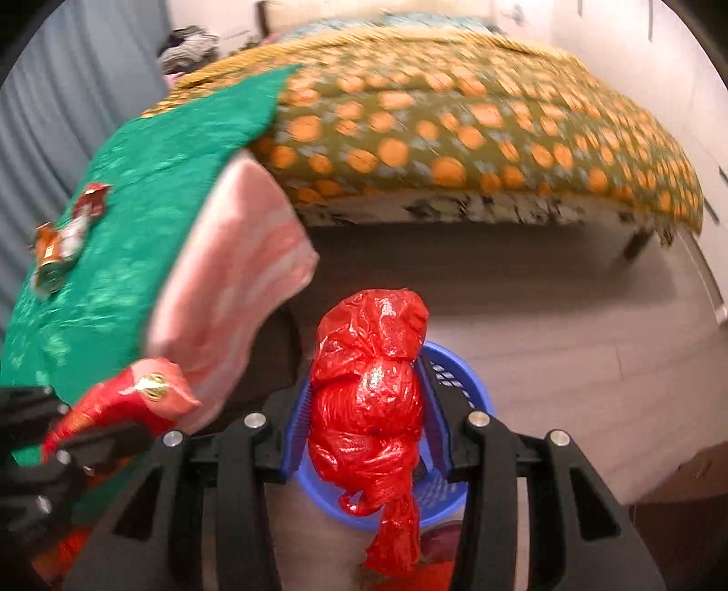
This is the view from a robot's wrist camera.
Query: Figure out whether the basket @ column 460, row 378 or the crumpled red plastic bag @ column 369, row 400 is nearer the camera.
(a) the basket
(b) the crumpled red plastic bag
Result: b
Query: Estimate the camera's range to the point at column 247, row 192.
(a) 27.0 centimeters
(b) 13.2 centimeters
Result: a
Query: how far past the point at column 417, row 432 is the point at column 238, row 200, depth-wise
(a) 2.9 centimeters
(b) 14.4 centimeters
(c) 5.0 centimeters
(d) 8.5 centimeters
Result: b
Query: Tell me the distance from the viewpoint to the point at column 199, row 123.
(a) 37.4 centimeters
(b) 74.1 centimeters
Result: a
